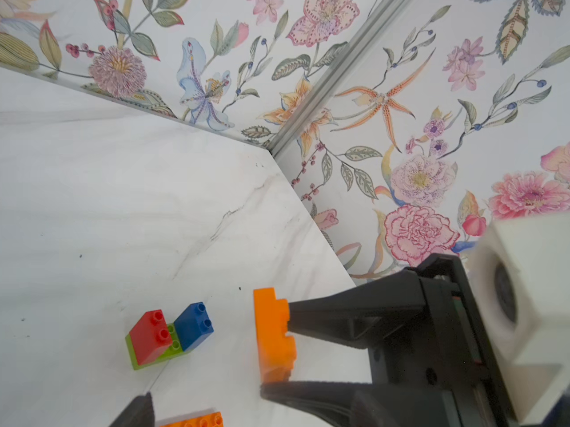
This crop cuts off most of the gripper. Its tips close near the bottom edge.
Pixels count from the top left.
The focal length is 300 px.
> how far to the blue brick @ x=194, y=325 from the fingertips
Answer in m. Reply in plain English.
About 0.206m from the blue brick @ x=194, y=325.
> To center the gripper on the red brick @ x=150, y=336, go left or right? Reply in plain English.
My answer: left.
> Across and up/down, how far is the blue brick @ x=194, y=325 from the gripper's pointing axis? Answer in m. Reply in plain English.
The gripper should go 0.058m left and 0.110m down.
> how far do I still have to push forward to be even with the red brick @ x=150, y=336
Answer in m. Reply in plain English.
0.131m forward.
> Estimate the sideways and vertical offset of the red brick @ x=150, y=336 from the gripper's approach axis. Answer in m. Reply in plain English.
Move 0.088m left and 0.093m down.
